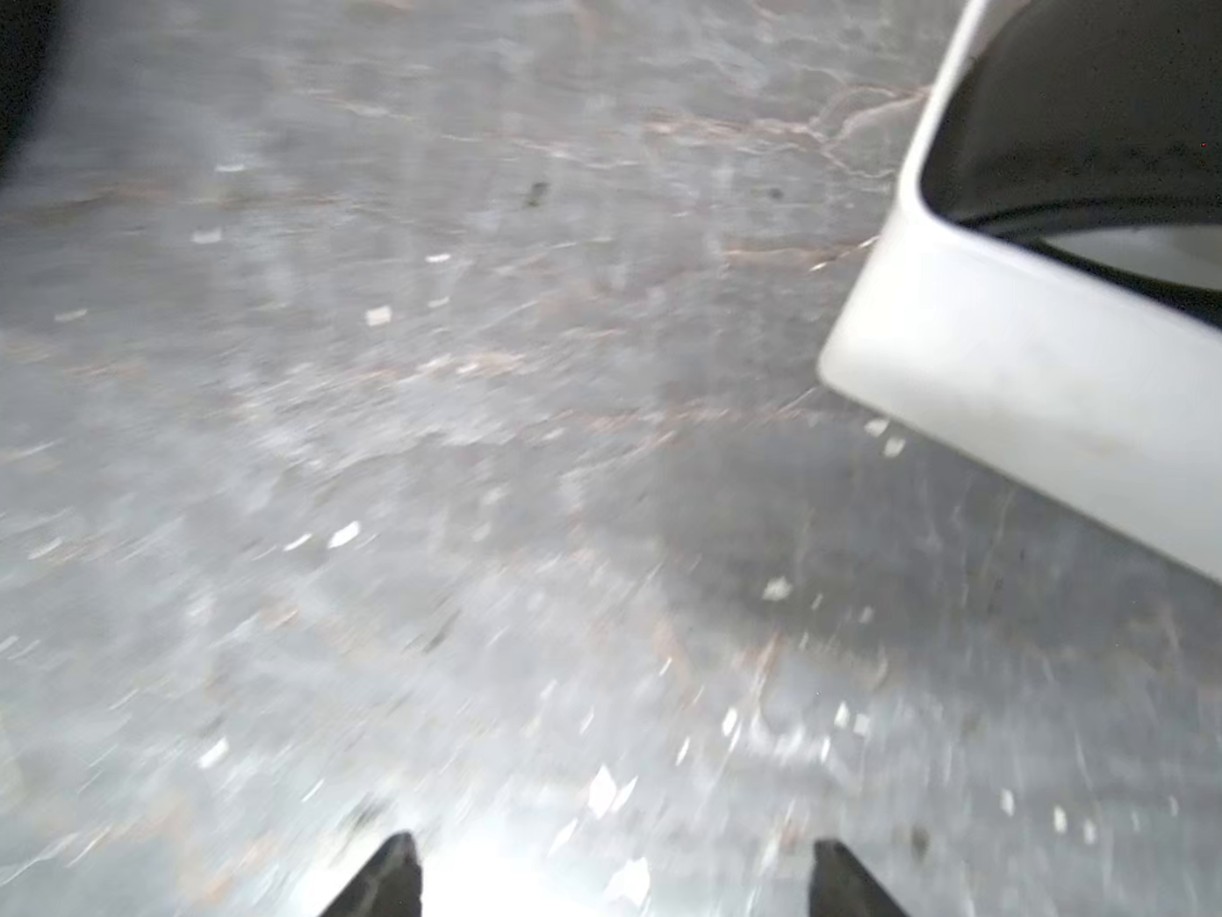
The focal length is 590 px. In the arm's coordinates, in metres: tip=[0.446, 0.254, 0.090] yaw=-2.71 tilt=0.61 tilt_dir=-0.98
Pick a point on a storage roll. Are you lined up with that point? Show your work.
Storage roll: pixel (1179, 436)
Going straight down, the gripper lands at: (659, 753)
Gap right in the image ≈ 0.105 m
Gap up in the image ≈ 0.070 m
Image right, in the arm's axes = (cos(yaw), sin(yaw)) = (cos(-2.71), sin(-2.71)) = (-0.908, -0.418)
Image up, in the arm's axes = (-sin(yaw), cos(yaw)) = (0.418, -0.908)
Move = gap right × image right + gap up × image up = 0.105 × (-0.908, -0.418) + 0.070 × (0.418, -0.908) = (-0.066, -0.107) m
Goal = tip + move = (0.446, 0.254) + (-0.066, -0.107) = (0.380, 0.147) m
Distance to move = √((-0.066)² + (-0.107)²) = 0.126 m
Lined up (within 0.02 m)? 0.126 ≥ 0.02, so no
